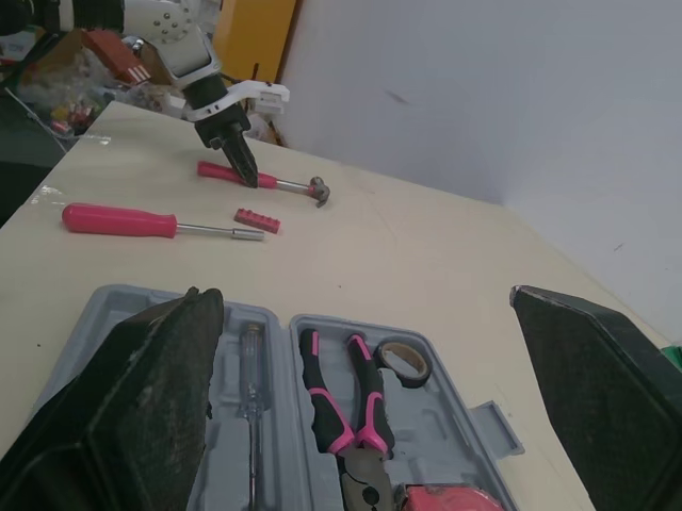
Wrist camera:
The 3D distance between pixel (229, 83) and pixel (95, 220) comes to 301 millimeters.
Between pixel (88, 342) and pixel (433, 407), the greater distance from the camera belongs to pixel (433, 407).
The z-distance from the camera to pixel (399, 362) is 312 millimeters.
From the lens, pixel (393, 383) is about 286 millimeters away.
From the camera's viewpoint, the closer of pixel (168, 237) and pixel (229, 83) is pixel (168, 237).
